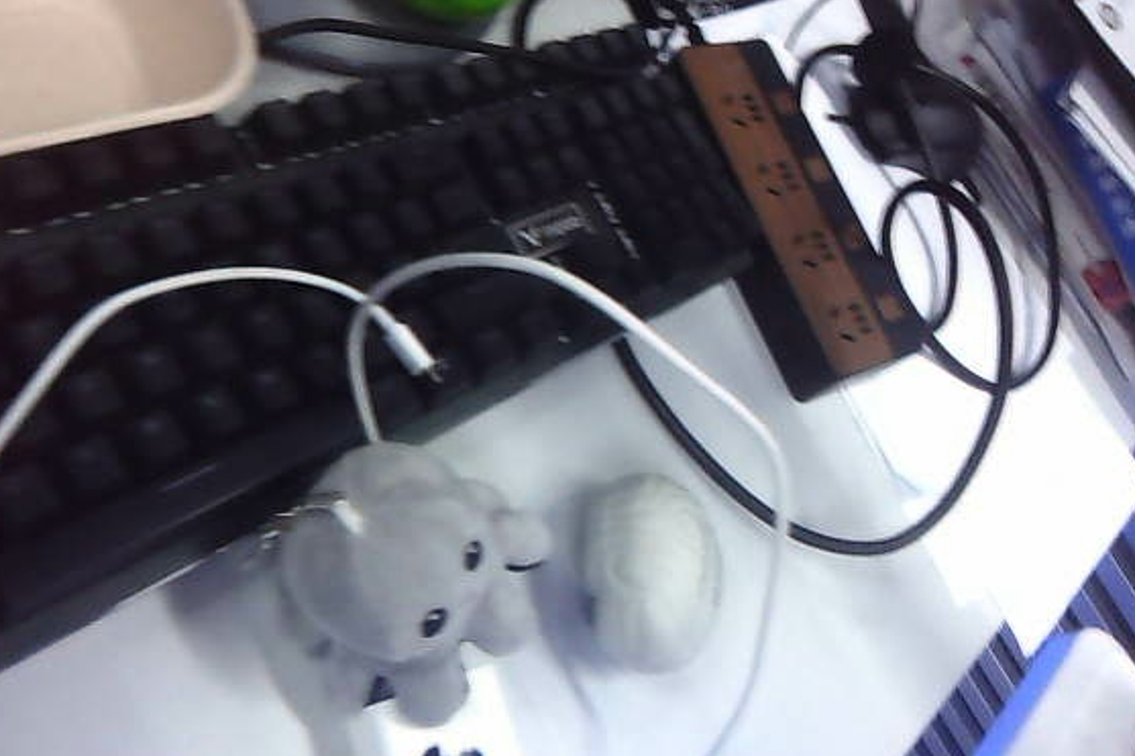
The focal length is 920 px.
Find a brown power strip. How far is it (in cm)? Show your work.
Location: (801, 208)
Edges: (700, 48), (862, 371)
Size in the image = √((862 − 700)² + (371 − 48)²) = 361 px
Real size ≈ 18.9 cm
Distance from the camera = focal length × real size ÷ size in the image = 920 × 18.9 ÷ 361 = 48.2 cm
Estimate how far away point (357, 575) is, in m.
0.247
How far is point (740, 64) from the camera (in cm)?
50.1
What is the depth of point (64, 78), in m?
0.328
